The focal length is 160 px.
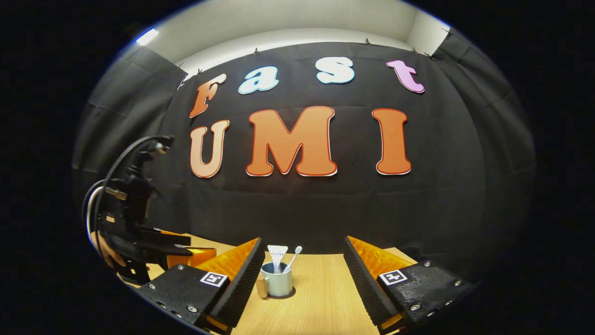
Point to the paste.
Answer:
(278, 256)

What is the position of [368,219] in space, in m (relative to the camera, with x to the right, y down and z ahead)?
(0.264, 0.219, 0.515)

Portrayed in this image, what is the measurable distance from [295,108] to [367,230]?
616 millimetres

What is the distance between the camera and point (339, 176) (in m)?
0.540

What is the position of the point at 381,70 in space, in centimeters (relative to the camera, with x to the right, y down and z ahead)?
(38.8, -52.3, 52.1)

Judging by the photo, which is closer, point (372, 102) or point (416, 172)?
point (416, 172)

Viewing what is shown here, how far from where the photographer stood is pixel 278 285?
0.271 m

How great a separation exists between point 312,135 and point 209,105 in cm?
64.1

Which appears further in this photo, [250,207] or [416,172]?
[250,207]

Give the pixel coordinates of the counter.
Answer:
(324, 305)

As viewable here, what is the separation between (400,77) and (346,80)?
281mm

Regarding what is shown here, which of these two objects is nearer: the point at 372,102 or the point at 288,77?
the point at 372,102

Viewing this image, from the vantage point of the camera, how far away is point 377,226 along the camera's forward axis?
0.507m

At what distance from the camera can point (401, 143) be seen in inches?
19.34

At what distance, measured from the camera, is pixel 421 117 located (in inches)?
18.55

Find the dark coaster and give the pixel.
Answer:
[286,295]

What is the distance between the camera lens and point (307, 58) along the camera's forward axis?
623 mm

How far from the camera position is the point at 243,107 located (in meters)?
0.660

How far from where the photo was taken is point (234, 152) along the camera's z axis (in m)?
0.642

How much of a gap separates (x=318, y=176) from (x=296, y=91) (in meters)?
0.419
